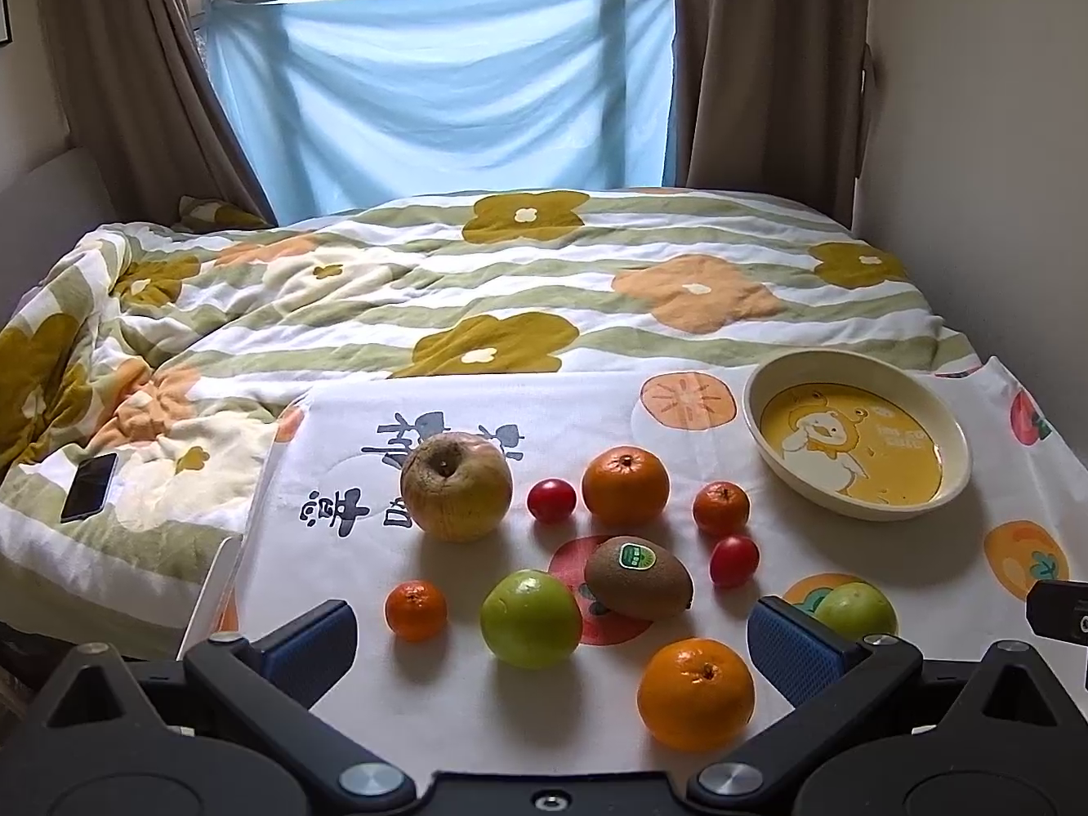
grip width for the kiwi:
46 mm
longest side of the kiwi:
65 mm
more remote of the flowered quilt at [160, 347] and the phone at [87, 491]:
The flowered quilt
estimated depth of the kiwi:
344 mm
